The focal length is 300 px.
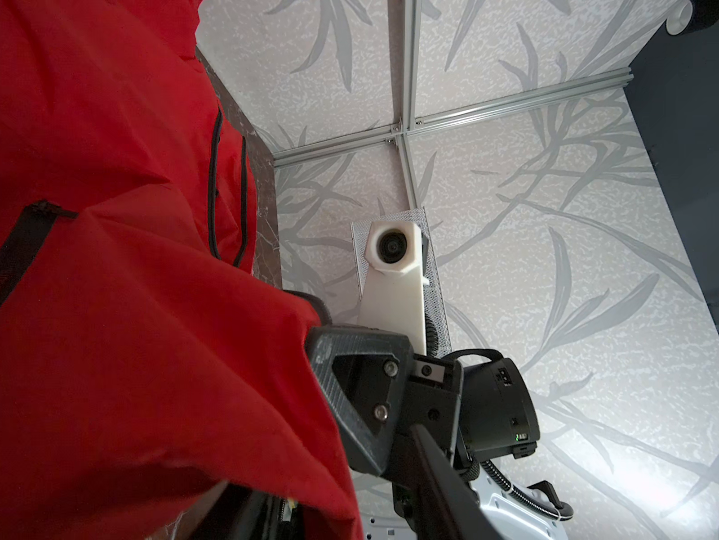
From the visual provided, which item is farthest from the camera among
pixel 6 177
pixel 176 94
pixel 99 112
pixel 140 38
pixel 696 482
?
pixel 696 482

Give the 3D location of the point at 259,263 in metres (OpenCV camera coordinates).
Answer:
(-0.214, -0.012, 0.639)

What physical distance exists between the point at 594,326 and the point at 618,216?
26.0 cm

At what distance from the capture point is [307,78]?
0.67m

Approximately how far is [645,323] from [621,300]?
6.3 centimetres

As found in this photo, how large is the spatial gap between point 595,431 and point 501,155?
0.64 m

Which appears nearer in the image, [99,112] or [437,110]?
[99,112]

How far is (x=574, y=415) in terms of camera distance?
27.14 inches

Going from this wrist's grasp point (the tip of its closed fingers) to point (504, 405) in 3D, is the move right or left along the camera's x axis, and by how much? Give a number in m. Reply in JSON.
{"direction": "right", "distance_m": 0.107}

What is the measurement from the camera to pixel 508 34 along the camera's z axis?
656mm

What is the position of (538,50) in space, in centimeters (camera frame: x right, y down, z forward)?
(40.4, -46.6, 70.5)

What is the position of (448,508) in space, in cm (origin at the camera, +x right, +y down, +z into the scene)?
(1.9, 4.9, 6.8)

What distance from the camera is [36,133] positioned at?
20.6 cm

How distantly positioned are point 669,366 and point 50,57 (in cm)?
106.2

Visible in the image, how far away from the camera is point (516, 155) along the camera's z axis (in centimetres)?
82.5

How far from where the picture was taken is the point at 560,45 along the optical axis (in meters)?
0.70

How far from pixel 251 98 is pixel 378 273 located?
66.8 centimetres

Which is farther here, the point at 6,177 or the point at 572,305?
the point at 572,305

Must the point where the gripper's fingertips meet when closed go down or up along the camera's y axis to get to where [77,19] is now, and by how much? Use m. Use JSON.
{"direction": "up", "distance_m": 0.227}

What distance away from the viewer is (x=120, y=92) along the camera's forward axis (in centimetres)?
24.8

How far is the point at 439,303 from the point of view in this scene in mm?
732

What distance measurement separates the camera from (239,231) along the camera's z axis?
425 millimetres

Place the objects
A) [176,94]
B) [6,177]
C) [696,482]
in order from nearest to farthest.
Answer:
[6,177], [176,94], [696,482]

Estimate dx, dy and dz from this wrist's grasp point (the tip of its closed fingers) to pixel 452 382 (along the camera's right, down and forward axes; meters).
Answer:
(0.058, 0.009, 0.081)

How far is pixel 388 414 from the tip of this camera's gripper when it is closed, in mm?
63

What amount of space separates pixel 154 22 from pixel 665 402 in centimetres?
107.3
